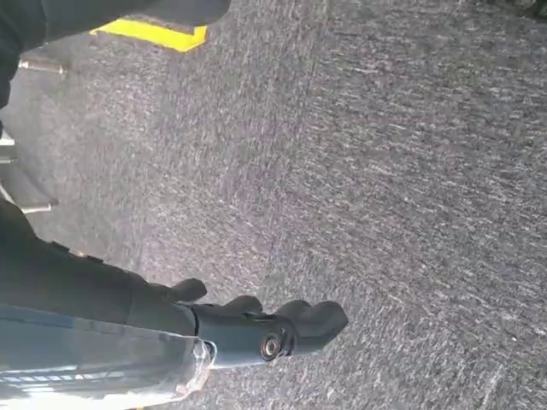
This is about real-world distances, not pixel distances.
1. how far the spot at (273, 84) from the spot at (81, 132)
87.5 centimeters
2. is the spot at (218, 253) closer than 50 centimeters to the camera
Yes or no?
no
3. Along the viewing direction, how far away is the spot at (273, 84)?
72.0 centimeters
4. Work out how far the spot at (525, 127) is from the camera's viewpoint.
50.0 centimeters
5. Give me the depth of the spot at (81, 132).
126.8 centimeters
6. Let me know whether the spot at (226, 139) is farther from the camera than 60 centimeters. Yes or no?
yes
